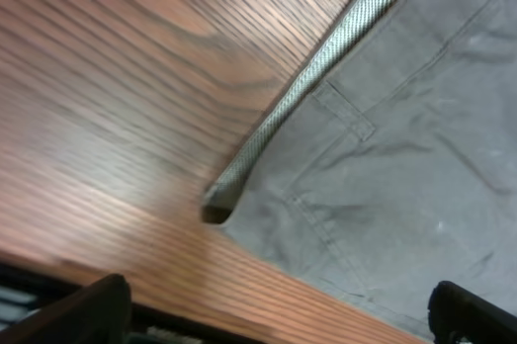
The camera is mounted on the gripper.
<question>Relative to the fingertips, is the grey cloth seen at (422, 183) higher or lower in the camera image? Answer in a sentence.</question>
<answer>In the camera image, the grey cloth seen at (422, 183) appears higher than the fingertips.</answer>
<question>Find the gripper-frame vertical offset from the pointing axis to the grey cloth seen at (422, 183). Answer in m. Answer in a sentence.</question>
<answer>The up/down offset of the grey cloth seen at (422, 183) from the tool axis, in gripper coordinates, is 0.039 meters down.</answer>
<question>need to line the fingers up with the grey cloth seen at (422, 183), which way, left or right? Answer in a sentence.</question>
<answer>Relative to my fingers, the grey cloth seen at (422, 183) is on my right.</answer>
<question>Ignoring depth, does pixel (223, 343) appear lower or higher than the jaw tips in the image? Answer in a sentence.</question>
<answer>Pixel (223, 343) is lower in the image.</answer>
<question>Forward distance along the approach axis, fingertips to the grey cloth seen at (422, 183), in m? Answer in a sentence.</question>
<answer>The fingertips would come level with the grey cloth seen at (422, 183) after a forward move of 0.148 meters.</answer>
